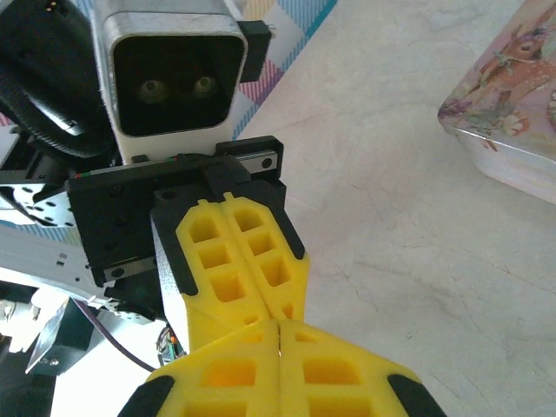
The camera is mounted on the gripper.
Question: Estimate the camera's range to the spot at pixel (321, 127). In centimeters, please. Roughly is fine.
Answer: Estimated at 51 centimeters.

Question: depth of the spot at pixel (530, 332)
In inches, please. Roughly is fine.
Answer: Around 9 inches.

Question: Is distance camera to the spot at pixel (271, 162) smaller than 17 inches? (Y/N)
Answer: Y.

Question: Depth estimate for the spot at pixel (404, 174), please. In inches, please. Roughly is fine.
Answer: 14 inches, roughly.

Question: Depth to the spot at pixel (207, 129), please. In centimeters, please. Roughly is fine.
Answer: Depth: 14 centimeters.

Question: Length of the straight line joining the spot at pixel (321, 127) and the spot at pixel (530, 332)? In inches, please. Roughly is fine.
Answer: They're about 14 inches apart.

